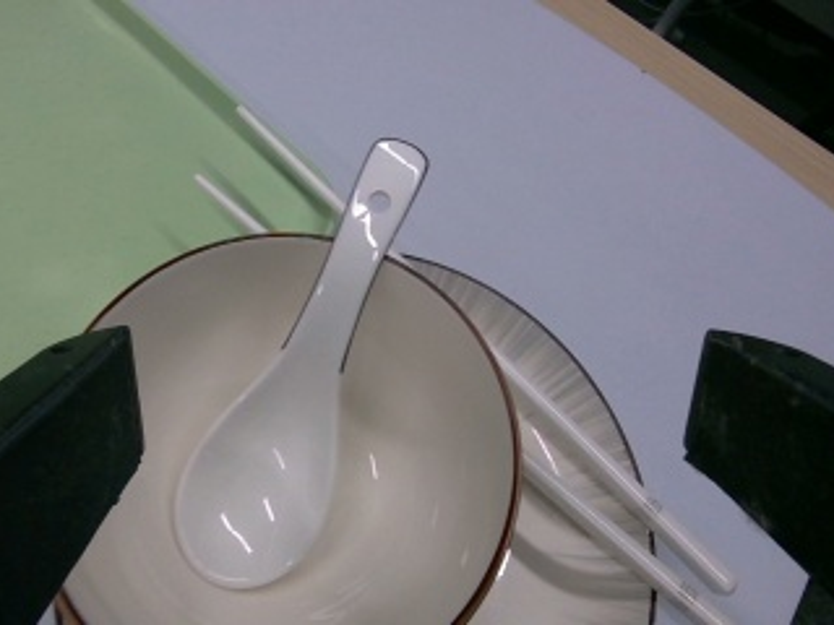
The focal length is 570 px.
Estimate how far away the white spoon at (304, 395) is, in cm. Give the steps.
True span: about 13.5 cm
Opposite edges: (212, 580), (424, 156)
Apparent span = sqrt((424 - 212)^2 + (580 - 156)^2) = 474 px
Depth = focal length * true span / apparent span = 570 * 13.5 / 474 = 16.2 cm
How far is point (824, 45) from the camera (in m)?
1.27
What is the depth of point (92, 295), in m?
0.22
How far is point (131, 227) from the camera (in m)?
0.23
